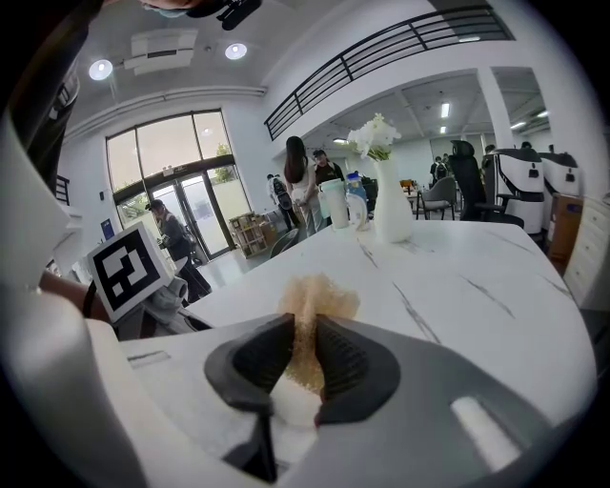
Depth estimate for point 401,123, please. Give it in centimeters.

302.3 centimeters.

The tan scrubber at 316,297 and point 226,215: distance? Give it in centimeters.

441.2 centimeters.

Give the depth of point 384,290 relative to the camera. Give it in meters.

0.209 meters.

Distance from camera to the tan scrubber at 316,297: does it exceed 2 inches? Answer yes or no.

Yes.

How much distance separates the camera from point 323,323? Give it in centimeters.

9.2 centimeters.

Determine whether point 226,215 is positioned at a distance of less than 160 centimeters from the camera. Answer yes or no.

No.

